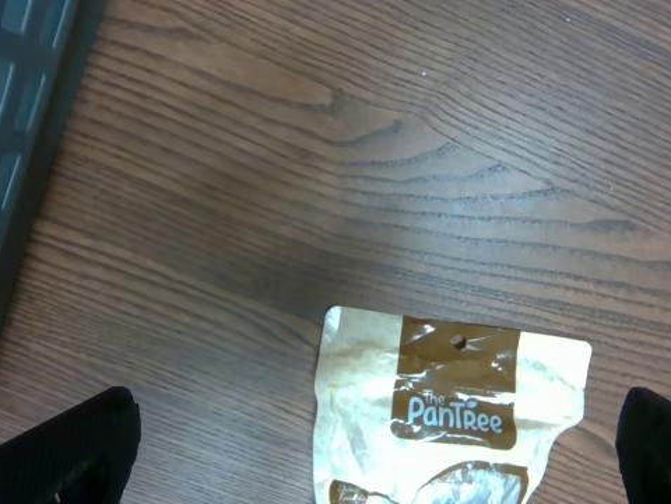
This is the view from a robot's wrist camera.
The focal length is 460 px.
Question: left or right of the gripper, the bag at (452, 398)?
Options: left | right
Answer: right

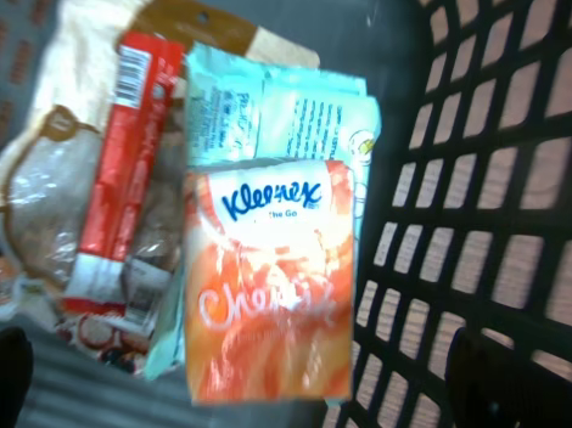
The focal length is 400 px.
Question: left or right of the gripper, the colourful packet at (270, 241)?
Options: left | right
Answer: right

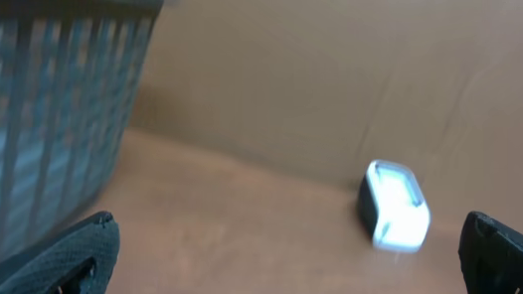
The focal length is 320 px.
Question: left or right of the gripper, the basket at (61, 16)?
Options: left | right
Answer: left

